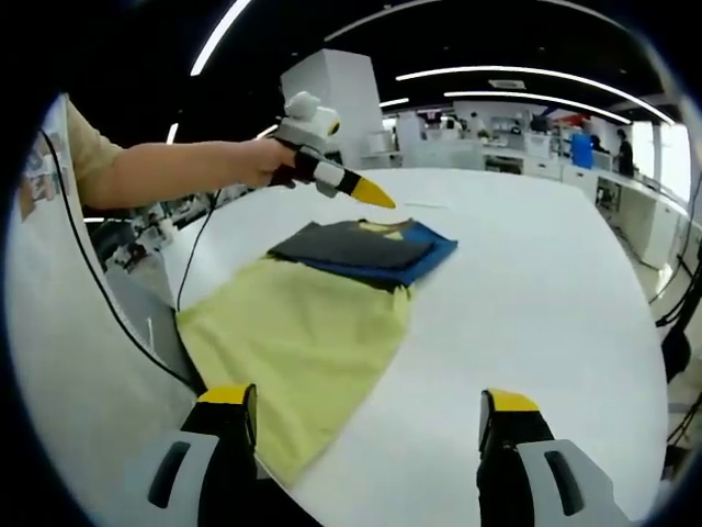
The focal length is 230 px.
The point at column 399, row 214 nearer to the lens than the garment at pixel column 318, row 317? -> no
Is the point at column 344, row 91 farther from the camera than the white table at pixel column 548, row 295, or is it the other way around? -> point at column 344, row 91
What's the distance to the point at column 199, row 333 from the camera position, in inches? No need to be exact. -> 11
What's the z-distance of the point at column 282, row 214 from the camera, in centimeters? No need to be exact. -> 75
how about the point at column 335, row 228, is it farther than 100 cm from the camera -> no
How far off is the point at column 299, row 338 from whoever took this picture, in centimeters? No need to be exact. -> 24
